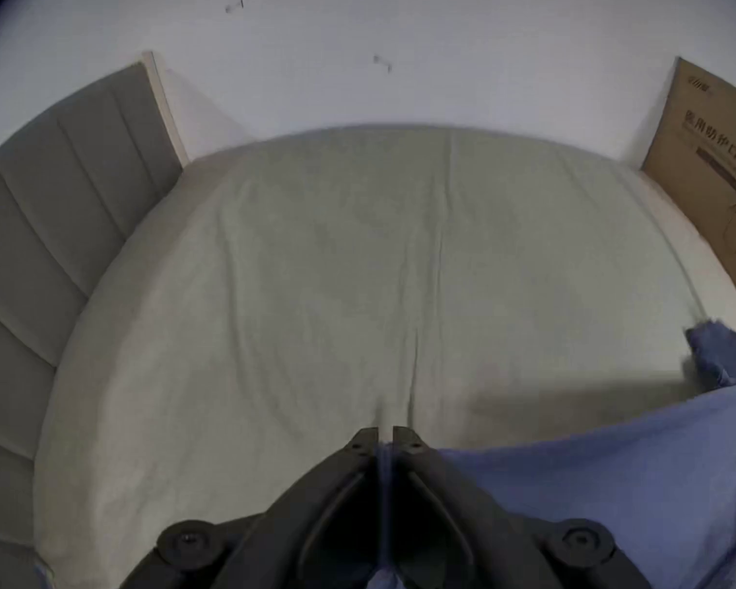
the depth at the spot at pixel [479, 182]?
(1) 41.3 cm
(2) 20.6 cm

1

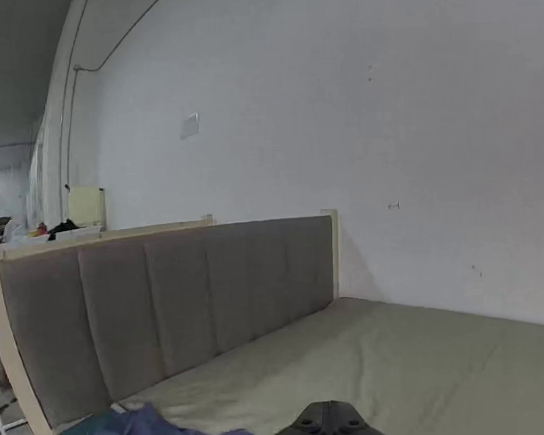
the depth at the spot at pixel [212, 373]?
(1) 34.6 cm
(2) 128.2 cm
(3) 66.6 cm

3

